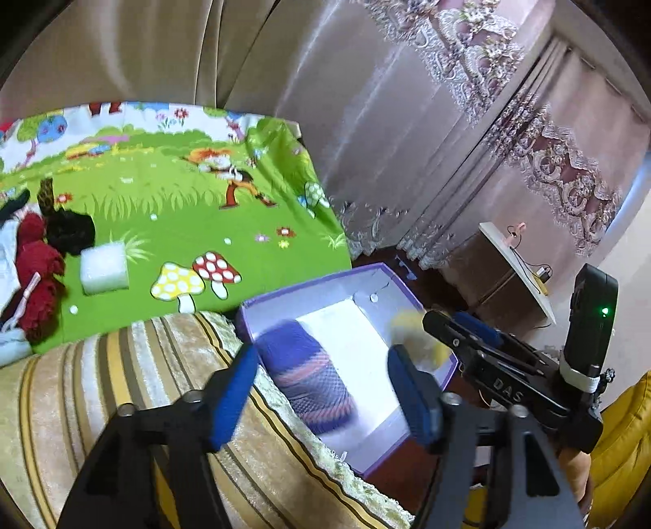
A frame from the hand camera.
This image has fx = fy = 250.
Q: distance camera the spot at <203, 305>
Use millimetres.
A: 255 millimetres
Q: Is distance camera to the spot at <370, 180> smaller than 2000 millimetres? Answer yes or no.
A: Yes
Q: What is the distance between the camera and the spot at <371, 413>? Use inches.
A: 15 inches
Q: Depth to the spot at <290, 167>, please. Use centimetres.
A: 50 centimetres
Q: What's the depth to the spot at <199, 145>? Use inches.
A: 19 inches
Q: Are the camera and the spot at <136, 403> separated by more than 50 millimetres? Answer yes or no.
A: Yes
